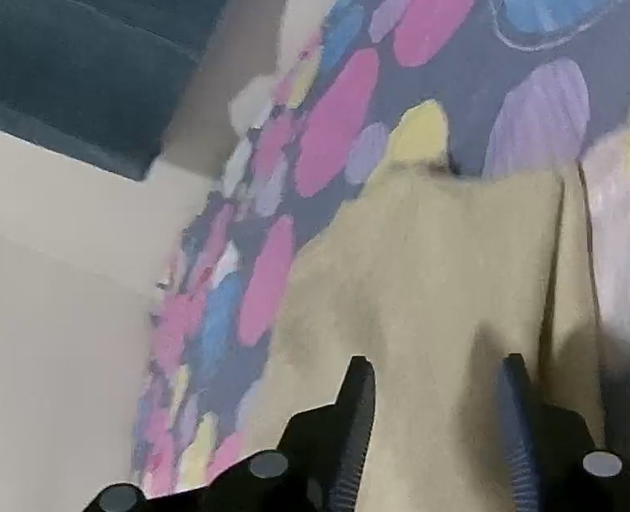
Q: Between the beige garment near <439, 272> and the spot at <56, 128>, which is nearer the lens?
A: the beige garment near <439, 272>
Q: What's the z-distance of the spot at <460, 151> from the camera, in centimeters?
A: 26.7 centimeters
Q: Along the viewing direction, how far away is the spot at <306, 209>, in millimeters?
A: 463 millimeters
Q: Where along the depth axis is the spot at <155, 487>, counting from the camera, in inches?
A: 28.5 inches
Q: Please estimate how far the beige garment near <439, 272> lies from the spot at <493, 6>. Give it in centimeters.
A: 19.2 centimeters
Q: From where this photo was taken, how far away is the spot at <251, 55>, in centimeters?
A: 76.5 centimeters
